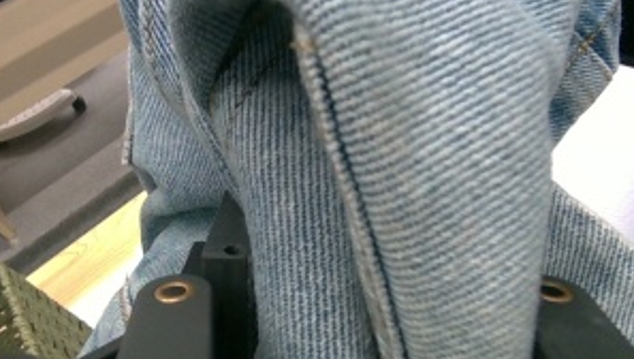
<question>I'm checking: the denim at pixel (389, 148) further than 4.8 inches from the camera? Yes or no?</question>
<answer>no</answer>
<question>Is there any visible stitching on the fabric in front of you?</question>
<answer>Yes, there is.</answer>
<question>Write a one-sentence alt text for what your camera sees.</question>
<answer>A close-up of folded blue denim between the black fingers of a gripper, with a woven green item at the lower left.</answer>
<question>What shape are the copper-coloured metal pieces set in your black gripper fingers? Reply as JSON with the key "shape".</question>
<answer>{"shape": "round"}</answer>
